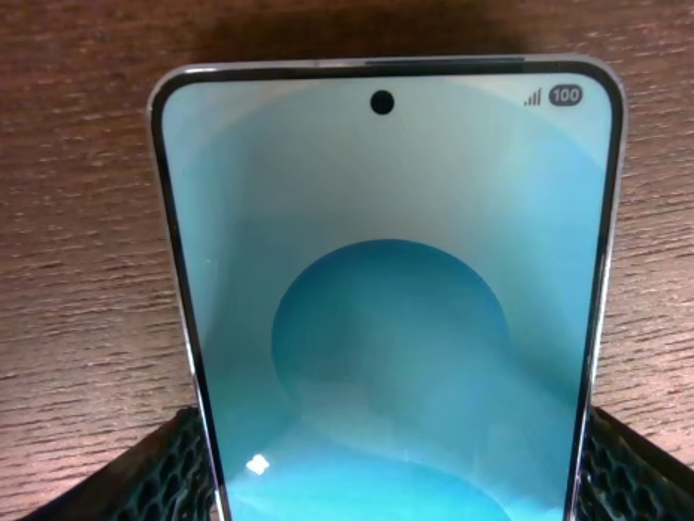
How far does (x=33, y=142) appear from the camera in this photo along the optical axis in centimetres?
9.0

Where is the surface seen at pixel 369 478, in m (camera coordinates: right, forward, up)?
(0.004, 0.090, -0.041)

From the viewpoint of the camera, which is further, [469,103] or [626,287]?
[626,287]

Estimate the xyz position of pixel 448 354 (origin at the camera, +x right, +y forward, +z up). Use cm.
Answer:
(1.8, 8.2, -1.6)

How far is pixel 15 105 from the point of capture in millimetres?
88

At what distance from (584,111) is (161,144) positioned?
0.063m

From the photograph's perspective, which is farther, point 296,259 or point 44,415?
point 44,415

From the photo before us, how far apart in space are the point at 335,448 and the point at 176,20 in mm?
78

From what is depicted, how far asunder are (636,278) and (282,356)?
73 mm

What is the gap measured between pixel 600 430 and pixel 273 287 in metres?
0.061

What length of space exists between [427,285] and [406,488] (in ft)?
0.133

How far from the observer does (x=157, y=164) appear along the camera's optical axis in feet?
0.253

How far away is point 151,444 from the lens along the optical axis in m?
0.078

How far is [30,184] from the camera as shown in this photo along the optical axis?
0.304 feet

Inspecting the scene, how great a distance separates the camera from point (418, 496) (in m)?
0.090

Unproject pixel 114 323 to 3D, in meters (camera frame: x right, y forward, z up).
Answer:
(-0.046, 0.101, -0.013)

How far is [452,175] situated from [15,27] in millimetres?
74

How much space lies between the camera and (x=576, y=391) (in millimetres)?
82

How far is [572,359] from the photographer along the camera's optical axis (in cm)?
8.1

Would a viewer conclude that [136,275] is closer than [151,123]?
No

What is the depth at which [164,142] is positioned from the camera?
7.5 cm
